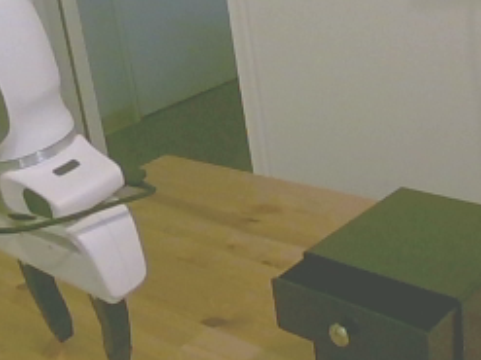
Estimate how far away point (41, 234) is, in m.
0.644
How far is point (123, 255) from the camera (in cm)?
60.0
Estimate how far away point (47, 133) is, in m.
0.604
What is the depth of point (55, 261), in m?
0.643
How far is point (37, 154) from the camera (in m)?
0.600
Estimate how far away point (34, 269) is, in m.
0.699
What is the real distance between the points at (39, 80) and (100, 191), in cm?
9.8
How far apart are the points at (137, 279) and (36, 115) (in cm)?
15.2
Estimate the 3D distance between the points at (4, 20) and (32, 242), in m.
0.205
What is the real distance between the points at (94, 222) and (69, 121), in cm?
9.0
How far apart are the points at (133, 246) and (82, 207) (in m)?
0.055
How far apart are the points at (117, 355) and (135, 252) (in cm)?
12.1
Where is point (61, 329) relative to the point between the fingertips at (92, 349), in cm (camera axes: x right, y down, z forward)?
-3.4, -1.1, 1.9
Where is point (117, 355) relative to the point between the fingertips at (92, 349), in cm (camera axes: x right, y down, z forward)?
3.2, -1.0, -4.2
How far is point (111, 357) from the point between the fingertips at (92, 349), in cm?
5.6
